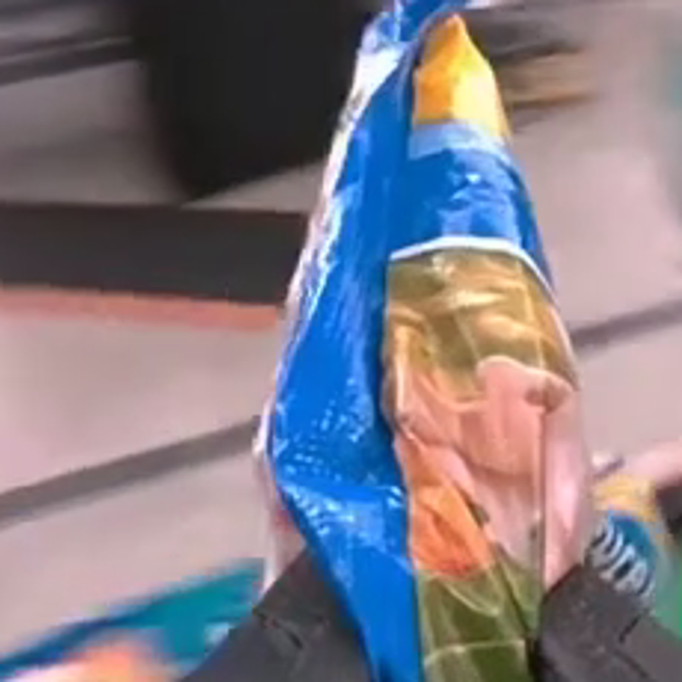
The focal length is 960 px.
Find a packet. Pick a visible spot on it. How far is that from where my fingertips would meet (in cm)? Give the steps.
Where the fingertips would meet: pixel (420, 533), depth ≈ 11.0 cm
Packet: pixel (419, 434), depth ≈ 8.2 cm
Ahead = object depth - fingertip depth = 8.2 - 11.0 = -2.8 cm
Right of the fingertips ≈ -0.3 cm
Down from the fingertips ≈ -1.3 cm
Total distance = √(ahead² + right² + down²) = √((-2.8)² + (-0.3)² + (-1.3)²) = 3.1 cm
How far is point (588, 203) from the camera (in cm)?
238.7
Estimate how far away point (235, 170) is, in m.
2.549
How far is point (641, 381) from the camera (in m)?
1.821
